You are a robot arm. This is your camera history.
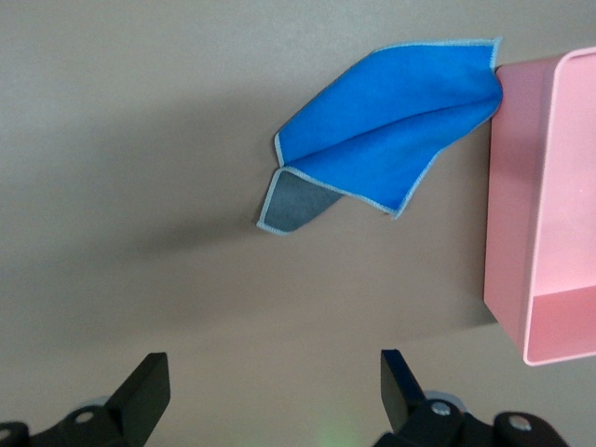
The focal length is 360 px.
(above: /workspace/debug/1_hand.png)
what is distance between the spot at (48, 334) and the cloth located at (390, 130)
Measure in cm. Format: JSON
{"value_cm": 48.3}
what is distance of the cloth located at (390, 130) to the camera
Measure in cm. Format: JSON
{"value_cm": 37.2}
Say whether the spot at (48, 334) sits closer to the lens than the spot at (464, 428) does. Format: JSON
{"value": false}
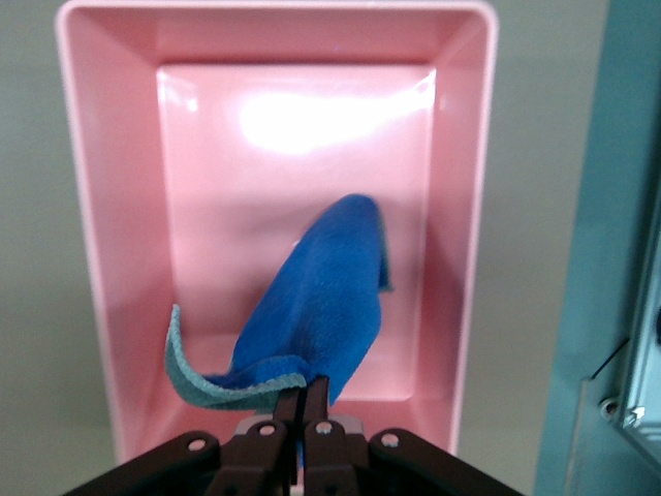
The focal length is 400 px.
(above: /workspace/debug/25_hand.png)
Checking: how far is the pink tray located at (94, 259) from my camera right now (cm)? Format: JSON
{"value_cm": 25.0}
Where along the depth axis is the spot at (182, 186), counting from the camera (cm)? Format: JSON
{"value_cm": 33.2}
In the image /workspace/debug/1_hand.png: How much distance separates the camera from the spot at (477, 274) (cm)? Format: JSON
{"value_cm": 46.2}
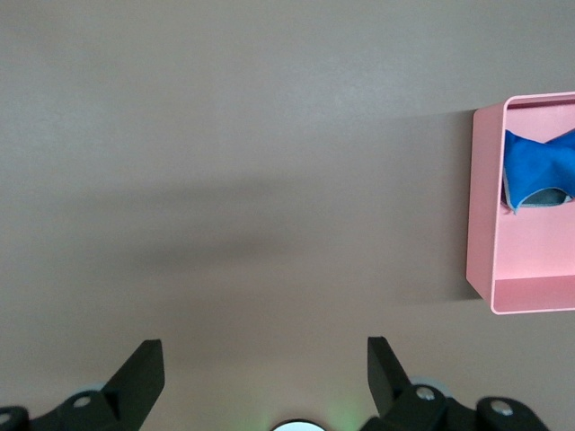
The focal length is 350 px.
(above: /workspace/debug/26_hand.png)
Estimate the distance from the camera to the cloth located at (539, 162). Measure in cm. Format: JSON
{"value_cm": 50.2}
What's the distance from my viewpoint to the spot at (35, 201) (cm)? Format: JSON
{"value_cm": 60.3}
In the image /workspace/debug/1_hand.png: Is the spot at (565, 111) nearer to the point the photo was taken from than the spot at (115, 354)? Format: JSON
{"value": true}
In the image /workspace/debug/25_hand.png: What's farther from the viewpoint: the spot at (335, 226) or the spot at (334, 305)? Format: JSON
{"value": "spot at (335, 226)"}
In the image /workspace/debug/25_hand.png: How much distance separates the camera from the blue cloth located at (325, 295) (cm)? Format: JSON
{"value_cm": 20.8}
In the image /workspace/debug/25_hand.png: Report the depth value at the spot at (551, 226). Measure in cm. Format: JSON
{"value_cm": 33.7}
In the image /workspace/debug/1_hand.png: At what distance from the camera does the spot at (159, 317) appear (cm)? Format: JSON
{"value_cm": 45.4}
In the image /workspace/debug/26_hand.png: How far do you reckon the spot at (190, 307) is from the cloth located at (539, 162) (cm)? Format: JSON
{"value_cm": 61.9}
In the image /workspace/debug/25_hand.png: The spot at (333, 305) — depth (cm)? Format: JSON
{"value_cm": 20.1}
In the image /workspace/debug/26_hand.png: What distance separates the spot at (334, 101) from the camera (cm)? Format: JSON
{"value_cm": 55.3}
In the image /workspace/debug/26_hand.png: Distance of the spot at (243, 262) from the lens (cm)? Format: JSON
{"value_cm": 62.2}
